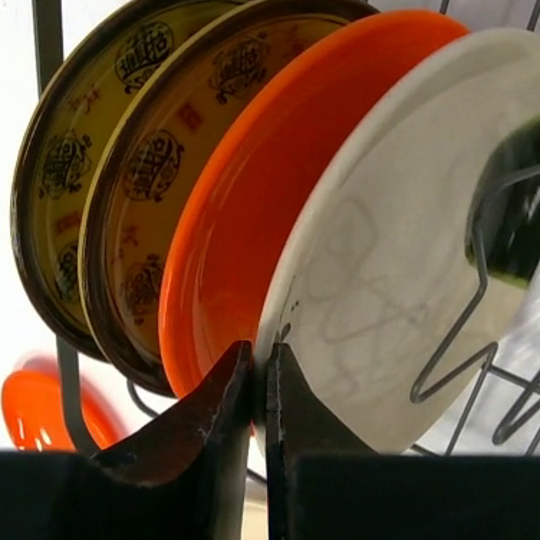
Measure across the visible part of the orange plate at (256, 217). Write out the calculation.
Real size ≈ 11.0 cm
Edges: (160, 351), (396, 11)
Size in pixels = √((396 − 160)² + (351 − 11)²) = 414 px
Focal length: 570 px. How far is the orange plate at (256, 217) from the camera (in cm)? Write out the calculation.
Distance = focal length × real size ÷ size in pixels = 570 × 11.0 ÷ 414 = 15.1 cm
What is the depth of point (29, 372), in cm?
47.6
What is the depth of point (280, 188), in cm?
15.0
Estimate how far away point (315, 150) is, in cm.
15.0
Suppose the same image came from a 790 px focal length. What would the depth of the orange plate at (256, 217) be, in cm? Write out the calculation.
Distance = focal length × real size ÷ size in pixels = 790 × 11.0 ÷ 414 = 21.0 cm
